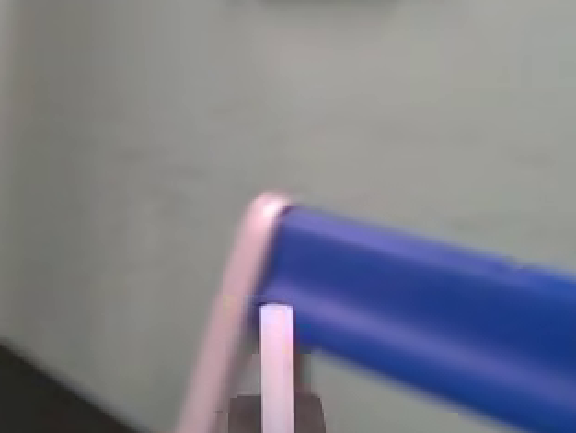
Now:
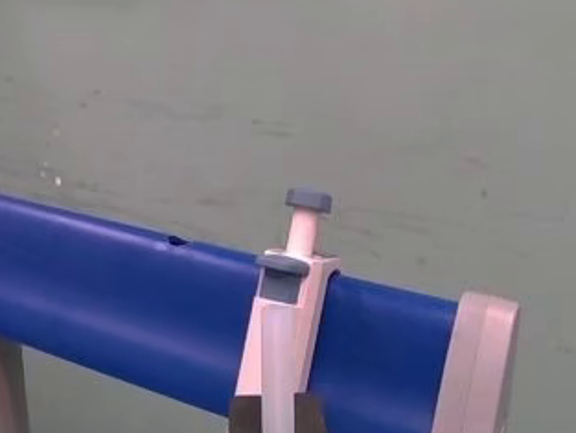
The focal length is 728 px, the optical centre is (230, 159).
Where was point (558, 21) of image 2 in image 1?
out of view
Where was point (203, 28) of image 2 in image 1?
[456, 47]
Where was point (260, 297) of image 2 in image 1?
out of view
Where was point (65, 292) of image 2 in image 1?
[381, 309]
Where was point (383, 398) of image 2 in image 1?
out of view
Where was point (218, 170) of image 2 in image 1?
[471, 193]
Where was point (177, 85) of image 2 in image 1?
[427, 106]
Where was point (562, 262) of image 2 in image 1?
out of view
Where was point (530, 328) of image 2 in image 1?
out of view
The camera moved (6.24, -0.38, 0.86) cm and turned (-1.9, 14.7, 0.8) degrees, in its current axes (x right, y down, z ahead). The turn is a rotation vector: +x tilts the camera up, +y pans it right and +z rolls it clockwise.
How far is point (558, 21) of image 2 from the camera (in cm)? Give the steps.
Match in image 1: out of view, so can't triangulate
Depth by eye ~ 58.7 cm
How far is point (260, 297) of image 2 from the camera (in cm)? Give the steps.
Match in image 1: out of view, so can't triangulate
Depth by eye ~ 27.5 cm
